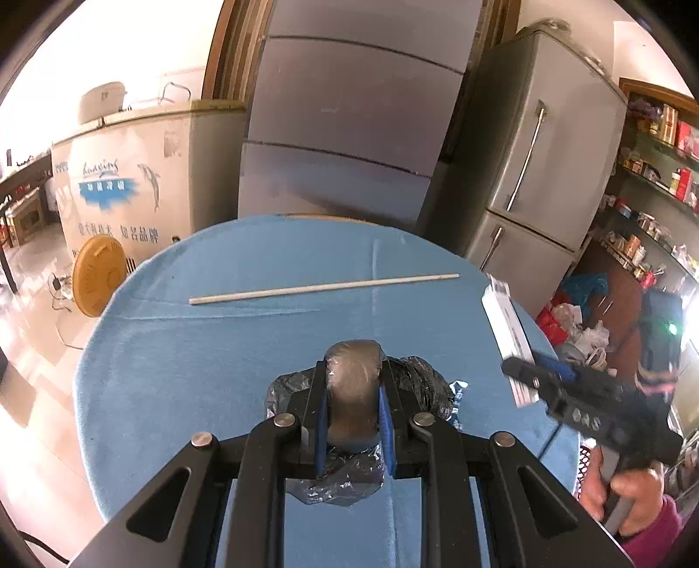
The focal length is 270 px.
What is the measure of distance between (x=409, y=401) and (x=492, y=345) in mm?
420

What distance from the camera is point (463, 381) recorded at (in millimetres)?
357

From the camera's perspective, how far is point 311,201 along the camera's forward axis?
80.1 cm

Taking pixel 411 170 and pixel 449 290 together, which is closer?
pixel 449 290

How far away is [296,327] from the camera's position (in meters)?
0.377

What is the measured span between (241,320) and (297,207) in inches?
21.92

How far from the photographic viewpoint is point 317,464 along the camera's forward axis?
0.218 ft

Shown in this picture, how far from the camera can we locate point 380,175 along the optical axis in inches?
28.90

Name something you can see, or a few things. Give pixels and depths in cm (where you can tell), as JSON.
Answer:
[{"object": "blue-covered bench", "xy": [183, 376], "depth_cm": 27.1}, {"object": "long stick", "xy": [323, 287], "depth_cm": 45.7}, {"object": "black bag", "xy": [350, 380], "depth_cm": 10.7}, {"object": "white freezer", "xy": [130, 184]}]

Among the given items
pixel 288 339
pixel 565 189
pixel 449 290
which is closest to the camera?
pixel 288 339

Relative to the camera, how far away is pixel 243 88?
1.117 metres

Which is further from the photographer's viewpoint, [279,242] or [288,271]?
[279,242]

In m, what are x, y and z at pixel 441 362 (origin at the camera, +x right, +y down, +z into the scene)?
(0.139, 0.097, 0.379)

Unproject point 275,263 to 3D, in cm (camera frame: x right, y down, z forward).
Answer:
(-13.9, -6.6, 49.0)

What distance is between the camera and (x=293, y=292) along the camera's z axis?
0.435 m

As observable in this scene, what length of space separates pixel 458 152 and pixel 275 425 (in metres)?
1.495

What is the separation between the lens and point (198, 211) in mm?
926

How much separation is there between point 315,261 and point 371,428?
1.453 feet
